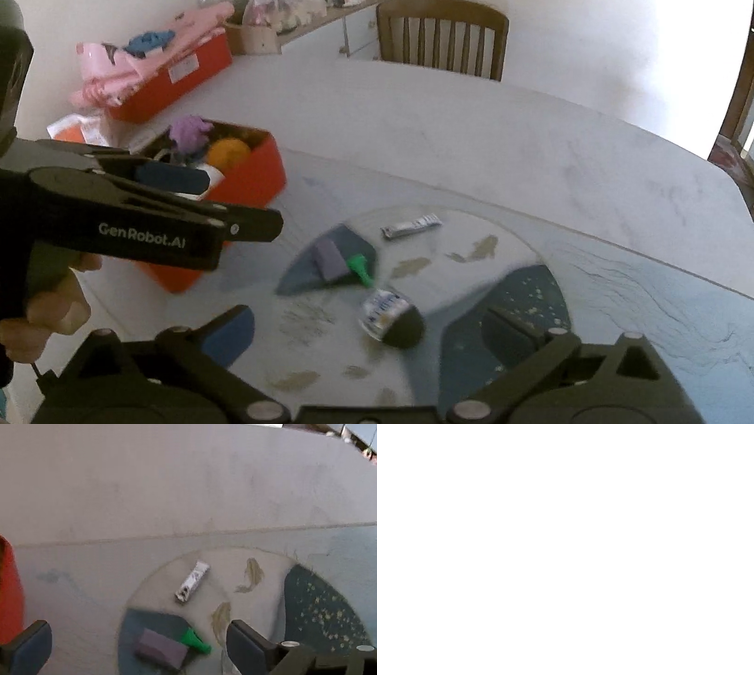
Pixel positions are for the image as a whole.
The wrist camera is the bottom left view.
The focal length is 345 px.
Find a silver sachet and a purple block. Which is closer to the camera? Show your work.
Silver sachet: at (191, 582), depth ≈ 31.1 cm
Purple block: at (161, 648), depth ≈ 25.3 cm
Depths: 25.3 < 31.1
Closer to the camera: purple block
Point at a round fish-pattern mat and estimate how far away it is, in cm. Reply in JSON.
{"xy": [318, 604], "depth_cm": 30.8}
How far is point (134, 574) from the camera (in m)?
0.320
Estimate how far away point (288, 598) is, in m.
0.312
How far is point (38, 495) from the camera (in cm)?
39.5
